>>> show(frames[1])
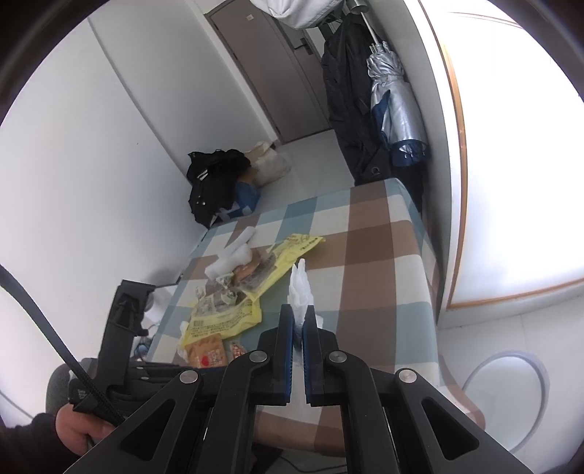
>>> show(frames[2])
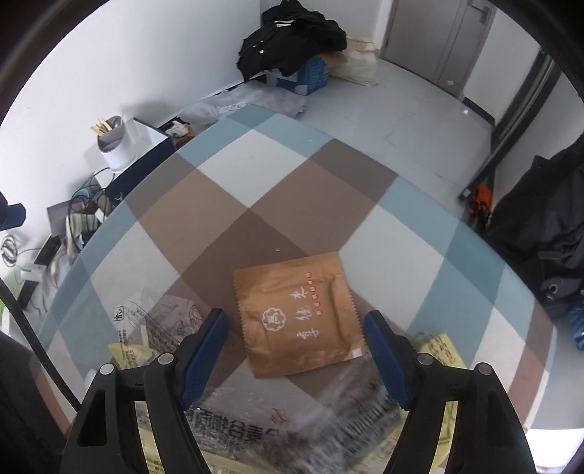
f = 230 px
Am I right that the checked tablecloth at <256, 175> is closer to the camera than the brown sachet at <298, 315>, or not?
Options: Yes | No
No
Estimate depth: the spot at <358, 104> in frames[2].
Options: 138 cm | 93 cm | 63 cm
93 cm
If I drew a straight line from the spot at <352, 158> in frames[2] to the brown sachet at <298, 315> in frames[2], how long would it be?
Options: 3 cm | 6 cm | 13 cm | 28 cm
13 cm
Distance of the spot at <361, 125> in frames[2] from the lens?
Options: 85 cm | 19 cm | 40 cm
85 cm
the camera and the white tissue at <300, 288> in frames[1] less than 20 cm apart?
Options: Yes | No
Yes
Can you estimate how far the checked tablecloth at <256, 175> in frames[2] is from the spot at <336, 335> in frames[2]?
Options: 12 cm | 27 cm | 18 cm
12 cm
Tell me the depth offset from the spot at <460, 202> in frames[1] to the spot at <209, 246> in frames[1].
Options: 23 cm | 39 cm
23 cm
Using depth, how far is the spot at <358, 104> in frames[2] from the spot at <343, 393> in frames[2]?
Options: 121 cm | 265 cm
121 cm
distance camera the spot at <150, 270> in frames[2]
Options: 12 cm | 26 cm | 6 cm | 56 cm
12 cm
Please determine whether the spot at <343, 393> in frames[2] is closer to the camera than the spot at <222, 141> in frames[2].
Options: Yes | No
Yes
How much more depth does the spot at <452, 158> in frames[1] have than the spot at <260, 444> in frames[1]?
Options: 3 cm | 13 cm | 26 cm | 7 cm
3 cm
